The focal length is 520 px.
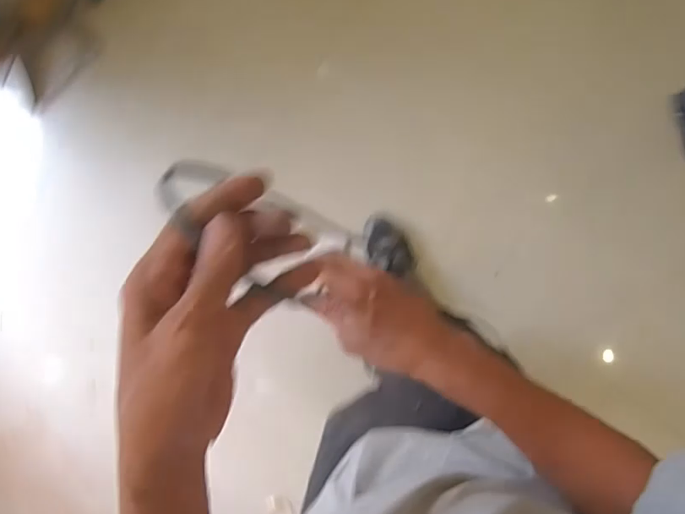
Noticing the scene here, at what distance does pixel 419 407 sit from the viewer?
60.9cm

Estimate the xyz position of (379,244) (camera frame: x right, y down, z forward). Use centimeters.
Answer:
(9.2, -3.2, 130.3)

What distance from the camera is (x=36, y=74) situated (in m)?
1.299

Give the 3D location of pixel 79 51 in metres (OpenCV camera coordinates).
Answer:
(-0.758, -0.639, 1.296)

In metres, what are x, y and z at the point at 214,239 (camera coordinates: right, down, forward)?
(-0.067, -0.011, 0.267)

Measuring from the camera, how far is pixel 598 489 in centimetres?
36.7

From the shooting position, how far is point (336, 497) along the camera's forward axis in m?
0.519

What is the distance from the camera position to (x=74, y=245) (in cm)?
139.7

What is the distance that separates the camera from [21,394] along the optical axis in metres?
1.422

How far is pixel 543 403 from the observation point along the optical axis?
392 millimetres

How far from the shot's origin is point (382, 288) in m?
0.435

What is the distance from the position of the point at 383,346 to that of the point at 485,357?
0.087 meters

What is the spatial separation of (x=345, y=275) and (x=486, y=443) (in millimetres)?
242

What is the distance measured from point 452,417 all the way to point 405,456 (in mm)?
97

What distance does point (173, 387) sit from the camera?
0.798 ft
